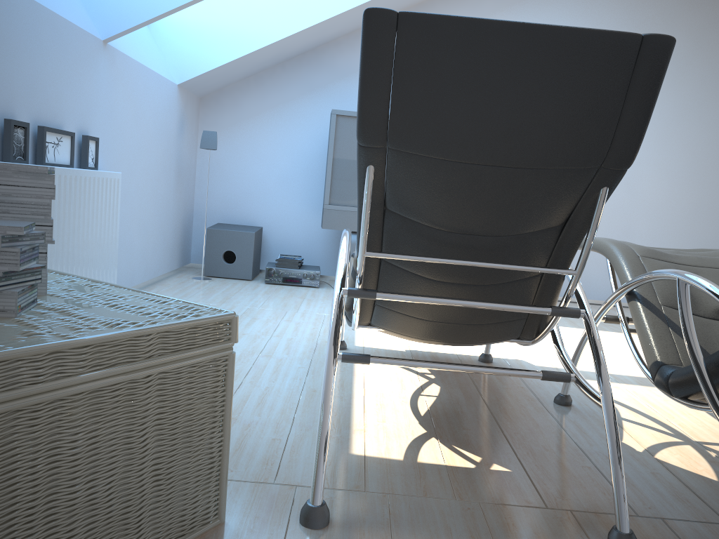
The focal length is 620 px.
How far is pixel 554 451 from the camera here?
6.92 ft

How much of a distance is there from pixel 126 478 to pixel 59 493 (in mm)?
151

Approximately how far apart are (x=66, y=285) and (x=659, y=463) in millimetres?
1921

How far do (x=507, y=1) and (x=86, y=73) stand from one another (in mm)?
3655

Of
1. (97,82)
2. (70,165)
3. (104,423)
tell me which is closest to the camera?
(104,423)

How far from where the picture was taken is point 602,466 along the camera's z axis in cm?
202

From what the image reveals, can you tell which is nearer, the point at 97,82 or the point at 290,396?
the point at 290,396

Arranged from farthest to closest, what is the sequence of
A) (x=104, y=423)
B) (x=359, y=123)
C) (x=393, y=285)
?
(x=393, y=285), (x=359, y=123), (x=104, y=423)

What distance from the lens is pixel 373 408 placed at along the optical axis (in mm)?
2373

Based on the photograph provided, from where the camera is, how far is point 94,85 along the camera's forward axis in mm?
3351

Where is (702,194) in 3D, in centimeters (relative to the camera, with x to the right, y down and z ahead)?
(305, -67, 554)

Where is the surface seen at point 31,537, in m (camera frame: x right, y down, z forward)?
(-0.55, 0.45, 1.05)

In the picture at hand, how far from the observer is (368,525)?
1529mm

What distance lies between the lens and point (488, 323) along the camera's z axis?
6.82 ft

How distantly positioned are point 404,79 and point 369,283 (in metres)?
0.72

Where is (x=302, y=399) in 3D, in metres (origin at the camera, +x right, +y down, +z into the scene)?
(-0.22, 0.50, 2.39)

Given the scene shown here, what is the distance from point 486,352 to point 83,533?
2358 millimetres

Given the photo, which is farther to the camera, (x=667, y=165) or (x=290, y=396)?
(x=667, y=165)

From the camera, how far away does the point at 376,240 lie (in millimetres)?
1902

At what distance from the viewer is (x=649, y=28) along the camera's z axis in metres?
5.37

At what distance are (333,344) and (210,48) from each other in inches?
146

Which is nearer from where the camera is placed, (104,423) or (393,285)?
(104,423)

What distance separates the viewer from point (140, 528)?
126 centimetres
